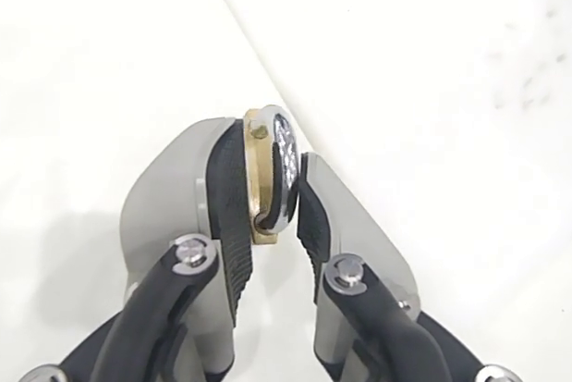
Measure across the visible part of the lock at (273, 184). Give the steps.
Physical span ≈ 3.7 cm
Opposite edges: (269, 105), (277, 235)
Apparent span = √((277 − 269)² + (235 − 105)²) = 130 px
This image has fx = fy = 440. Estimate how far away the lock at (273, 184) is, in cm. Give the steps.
Distance from the camera = focal length × physical span / apparent span = 440 × 3.7 / 130 = 12.5 cm
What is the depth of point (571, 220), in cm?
21.9
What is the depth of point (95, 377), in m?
0.070
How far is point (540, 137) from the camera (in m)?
0.220
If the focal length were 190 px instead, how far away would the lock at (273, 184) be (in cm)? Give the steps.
Distance from the camera = focal length × physical span / apparent span = 190 × 3.7 / 130 = 5.4 cm
